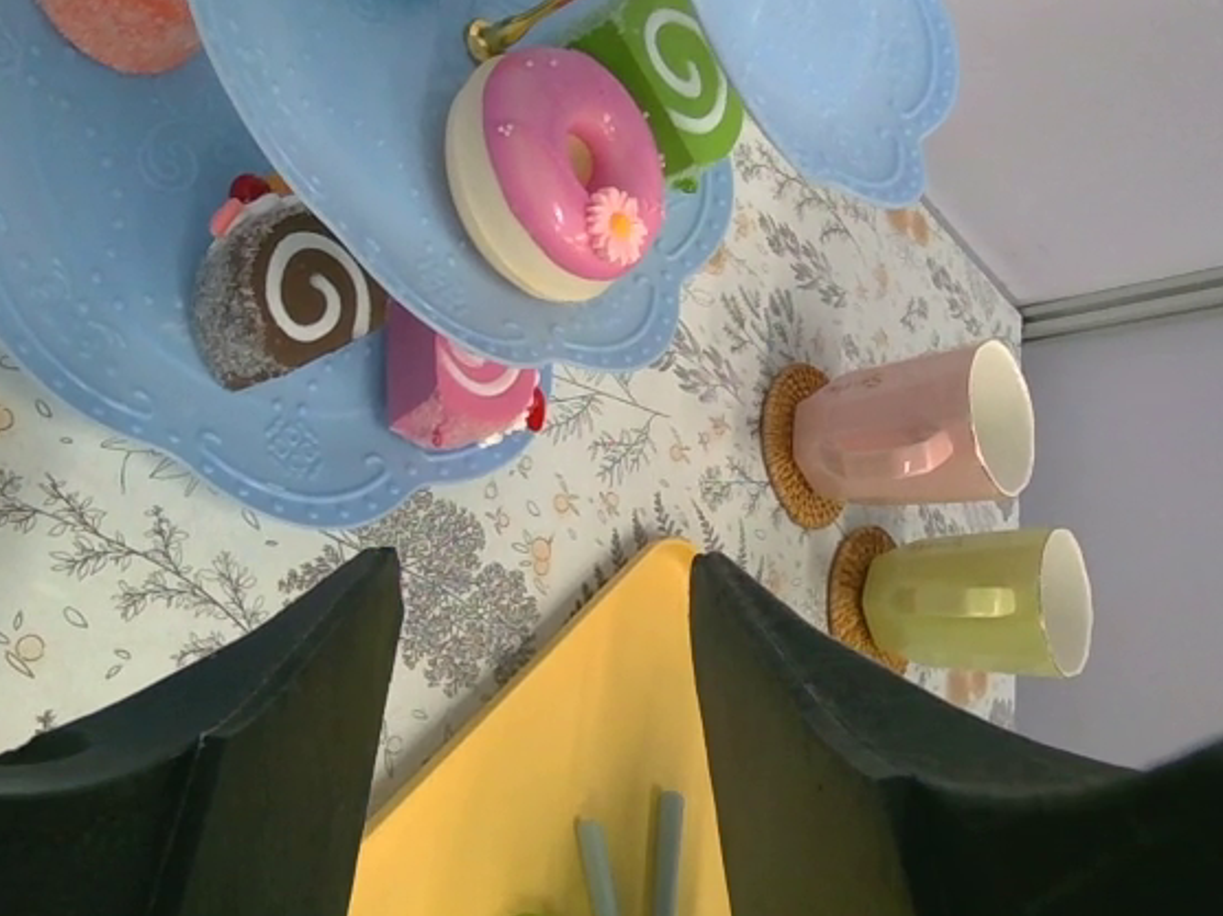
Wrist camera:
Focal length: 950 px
If the pink mug tows the green cookie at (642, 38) behind it, which way is the pair heading in the image, right or left? Answer in JSON.
=> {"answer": "right"}
As a shutter curtain closes across the frame starting from the right, which is hidden last, the green cookie or the pink mug? Answer in JSON.
=> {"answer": "the green cookie"}
If the pink mug and the green cookie were towed in a line straight toward the camera, would the green cookie be in front? Answer in JSON.
=> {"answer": "yes"}
If the camera fired its flash, would the green cookie catch more of that light than the pink mug? Answer in JSON.
=> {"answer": "yes"}
